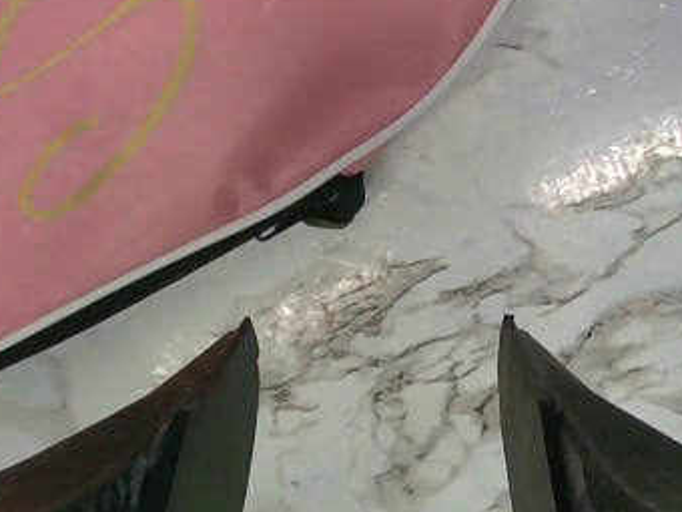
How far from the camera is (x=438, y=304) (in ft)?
0.77

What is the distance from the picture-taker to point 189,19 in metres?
0.19

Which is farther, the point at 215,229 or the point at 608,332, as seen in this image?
the point at 608,332

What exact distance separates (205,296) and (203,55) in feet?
0.26

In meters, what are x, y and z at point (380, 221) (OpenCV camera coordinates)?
(0.012, -0.010, 0.229)

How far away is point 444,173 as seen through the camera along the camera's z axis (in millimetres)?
222

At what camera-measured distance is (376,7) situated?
183 mm

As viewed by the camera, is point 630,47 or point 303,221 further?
point 303,221

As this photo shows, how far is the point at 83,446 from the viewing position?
0.315 ft

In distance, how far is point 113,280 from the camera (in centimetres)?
20.8

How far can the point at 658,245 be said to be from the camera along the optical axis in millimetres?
223

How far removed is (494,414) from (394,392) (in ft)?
0.11

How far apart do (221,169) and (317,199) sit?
28mm

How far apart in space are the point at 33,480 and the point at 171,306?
16.0 cm

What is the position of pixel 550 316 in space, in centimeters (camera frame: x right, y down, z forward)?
(6.3, 1.8, 23.4)

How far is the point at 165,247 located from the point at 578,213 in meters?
0.12

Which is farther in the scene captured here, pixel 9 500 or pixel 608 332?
pixel 608 332

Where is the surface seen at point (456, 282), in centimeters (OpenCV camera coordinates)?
(3.5, 0.8, 23.3)

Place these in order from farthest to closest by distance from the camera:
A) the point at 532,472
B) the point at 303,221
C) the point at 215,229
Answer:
the point at 303,221 > the point at 215,229 > the point at 532,472

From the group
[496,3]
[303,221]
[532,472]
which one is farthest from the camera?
[303,221]

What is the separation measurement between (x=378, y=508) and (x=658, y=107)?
0.15 meters

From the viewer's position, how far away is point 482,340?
239 mm

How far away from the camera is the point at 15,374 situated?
0.26 meters
